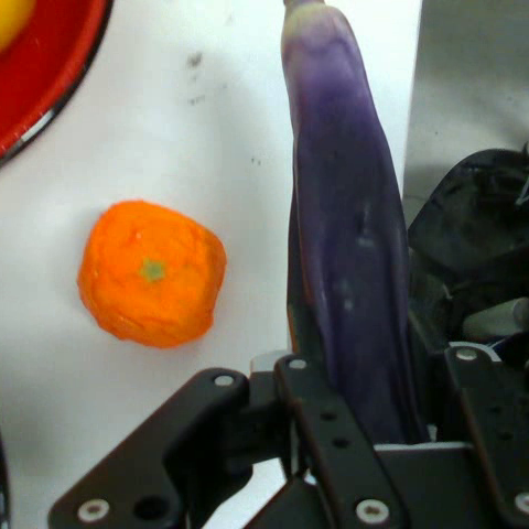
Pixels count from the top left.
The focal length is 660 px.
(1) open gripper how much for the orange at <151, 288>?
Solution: 6 centimeters
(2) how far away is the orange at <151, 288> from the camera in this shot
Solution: 26 centimeters
